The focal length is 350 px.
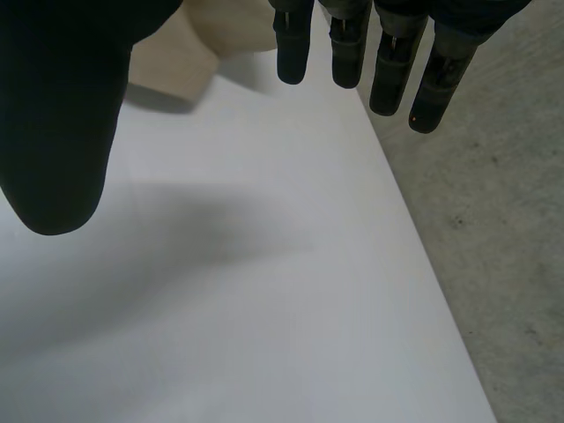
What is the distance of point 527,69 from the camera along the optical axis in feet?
1.766

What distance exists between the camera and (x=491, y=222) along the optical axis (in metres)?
0.578

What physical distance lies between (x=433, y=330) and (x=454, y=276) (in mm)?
113

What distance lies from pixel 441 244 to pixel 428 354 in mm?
198

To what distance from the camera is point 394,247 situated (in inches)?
23.01

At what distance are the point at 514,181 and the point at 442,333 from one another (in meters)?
0.275

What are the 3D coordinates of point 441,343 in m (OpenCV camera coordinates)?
(0.269, 0.222, 0.568)

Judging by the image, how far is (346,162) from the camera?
0.584 m

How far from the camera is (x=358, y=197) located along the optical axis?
0.569 meters

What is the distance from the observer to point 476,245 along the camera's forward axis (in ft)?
1.948

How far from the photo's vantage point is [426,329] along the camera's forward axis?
557mm

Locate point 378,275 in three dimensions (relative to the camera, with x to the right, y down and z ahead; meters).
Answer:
(0.151, 0.101, 0.526)

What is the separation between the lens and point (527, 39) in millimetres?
537

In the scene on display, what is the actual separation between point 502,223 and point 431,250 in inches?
4.96

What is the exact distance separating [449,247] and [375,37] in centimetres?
43.7

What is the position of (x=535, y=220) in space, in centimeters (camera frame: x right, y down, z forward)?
(40.1, 1.9, 53.8)

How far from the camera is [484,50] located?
1.887ft

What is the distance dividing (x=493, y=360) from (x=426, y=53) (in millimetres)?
555
